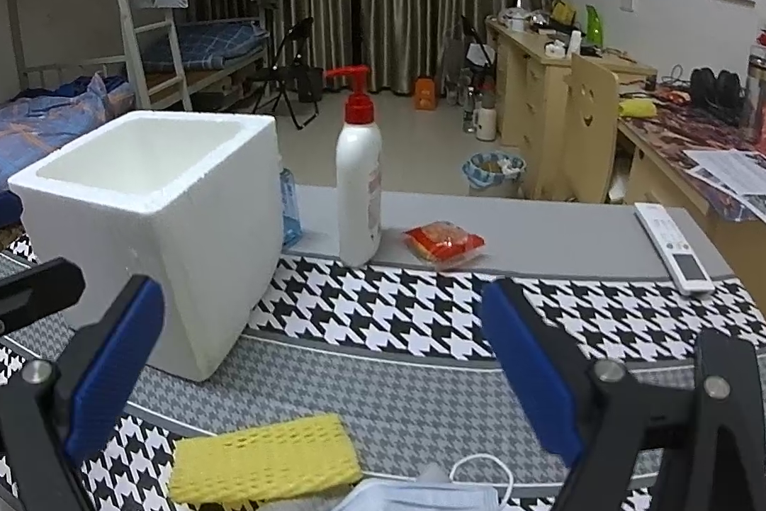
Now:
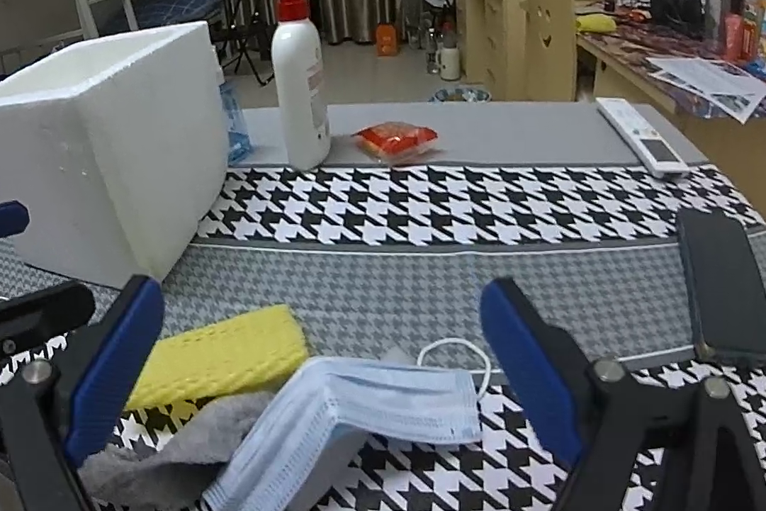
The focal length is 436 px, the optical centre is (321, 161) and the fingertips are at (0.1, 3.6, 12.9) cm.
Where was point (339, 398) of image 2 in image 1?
out of view
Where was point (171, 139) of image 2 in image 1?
[234, 238]
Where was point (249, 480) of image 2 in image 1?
out of view
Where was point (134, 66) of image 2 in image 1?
[208, 176]
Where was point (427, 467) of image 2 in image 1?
out of view
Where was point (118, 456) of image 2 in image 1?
out of view
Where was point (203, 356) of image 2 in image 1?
[260, 460]
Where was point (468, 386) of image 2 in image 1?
[493, 502]
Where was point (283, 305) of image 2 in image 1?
[333, 412]
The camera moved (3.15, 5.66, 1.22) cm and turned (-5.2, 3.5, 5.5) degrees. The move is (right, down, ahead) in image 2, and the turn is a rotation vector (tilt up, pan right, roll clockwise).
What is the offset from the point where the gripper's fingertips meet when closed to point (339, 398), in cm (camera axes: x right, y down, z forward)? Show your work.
Same point in image 1: out of view, so can't triangulate
Estimated depth ≈ 15.3 cm
Right of the camera ≈ 0.7 cm
Down from the camera ≈ 9.3 cm
Offset = (right, down, depth) − fingertips = (0.7, 9.3, 15.3) − (0.1, 3.6, 12.9) = (0.6, 5.7, 2.4) cm
Between the fingers? no
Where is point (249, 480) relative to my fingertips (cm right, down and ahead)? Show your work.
Same point in image 1: out of view, so can't triangulate
Estimated depth ≈ 14.9 cm
Right of the camera ≈ -3.1 cm
Down from the camera ≈ 13.7 cm
Offset = (right, down, depth) − fingertips = (-3.1, 13.7, 14.9) − (0.1, 3.6, 12.9) = (-3.2, 10.1, 2.0) cm
Between the fingers? no
